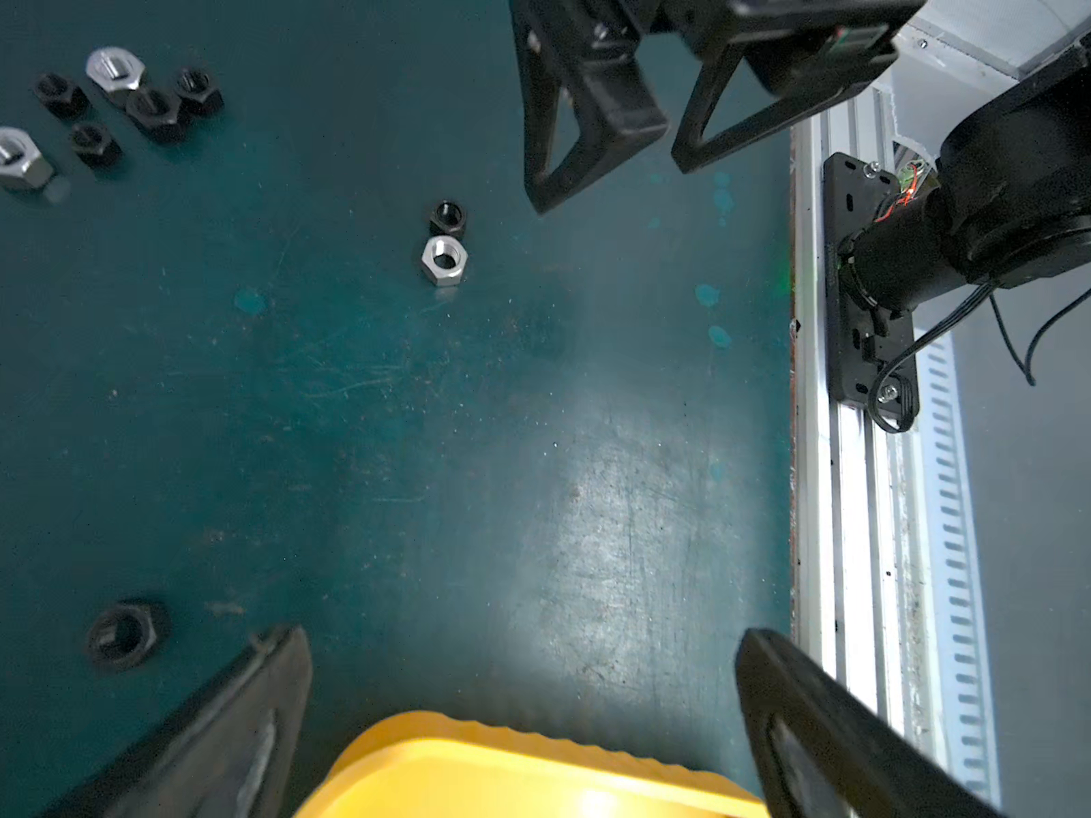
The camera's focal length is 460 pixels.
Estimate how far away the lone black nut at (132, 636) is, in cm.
18.0
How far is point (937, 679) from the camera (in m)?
0.284
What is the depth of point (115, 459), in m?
0.205
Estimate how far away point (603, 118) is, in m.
0.135
